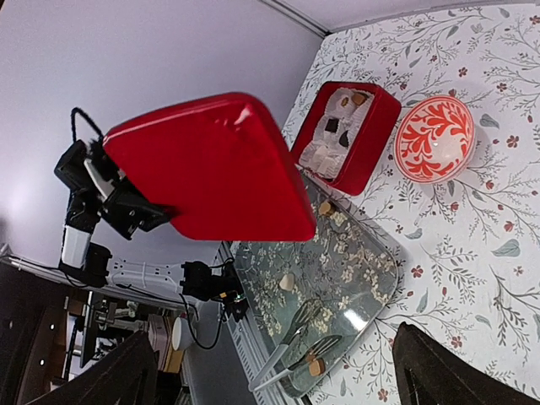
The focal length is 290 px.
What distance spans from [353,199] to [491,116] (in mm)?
258

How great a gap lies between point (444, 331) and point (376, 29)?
1.945 ft

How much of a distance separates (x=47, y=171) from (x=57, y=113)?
0.17m

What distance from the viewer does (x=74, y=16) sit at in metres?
0.53

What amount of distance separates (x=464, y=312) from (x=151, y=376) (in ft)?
1.02

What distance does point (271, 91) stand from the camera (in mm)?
804

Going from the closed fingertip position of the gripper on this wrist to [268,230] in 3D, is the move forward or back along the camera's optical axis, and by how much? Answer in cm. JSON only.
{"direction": "forward", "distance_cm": 21.4}

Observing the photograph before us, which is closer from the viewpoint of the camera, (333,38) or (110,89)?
(110,89)

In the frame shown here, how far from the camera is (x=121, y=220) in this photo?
0.35m

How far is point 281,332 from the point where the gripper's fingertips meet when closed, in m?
0.47

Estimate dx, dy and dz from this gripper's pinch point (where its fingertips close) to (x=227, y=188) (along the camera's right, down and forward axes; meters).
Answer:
(-0.042, -0.064, 0.171)

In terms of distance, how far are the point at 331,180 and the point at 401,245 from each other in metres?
0.17

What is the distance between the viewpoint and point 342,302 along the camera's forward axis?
411 mm

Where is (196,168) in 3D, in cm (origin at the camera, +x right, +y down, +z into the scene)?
(-6.8, -2.9, 25.1)

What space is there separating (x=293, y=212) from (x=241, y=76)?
2.033 feet

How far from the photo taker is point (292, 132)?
73.7 cm

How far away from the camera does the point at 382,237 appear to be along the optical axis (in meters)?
0.39

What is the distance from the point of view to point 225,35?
70.1cm

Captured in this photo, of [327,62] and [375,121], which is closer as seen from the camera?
[375,121]

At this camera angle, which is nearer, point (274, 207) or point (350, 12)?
point (274, 207)

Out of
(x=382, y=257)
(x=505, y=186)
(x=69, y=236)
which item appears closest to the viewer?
(x=505, y=186)

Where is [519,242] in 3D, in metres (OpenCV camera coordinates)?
(0.256, 0.043, 0.219)

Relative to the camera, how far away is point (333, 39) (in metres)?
0.69

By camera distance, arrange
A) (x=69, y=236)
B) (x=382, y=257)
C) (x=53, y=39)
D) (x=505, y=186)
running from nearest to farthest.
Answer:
(x=505, y=186)
(x=382, y=257)
(x=69, y=236)
(x=53, y=39)

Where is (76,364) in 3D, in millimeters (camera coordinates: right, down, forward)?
(-2577, 2159, 2767)

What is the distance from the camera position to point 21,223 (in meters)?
0.66

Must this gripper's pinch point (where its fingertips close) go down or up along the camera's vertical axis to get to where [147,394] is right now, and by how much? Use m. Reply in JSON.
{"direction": "down", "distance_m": 0.017}
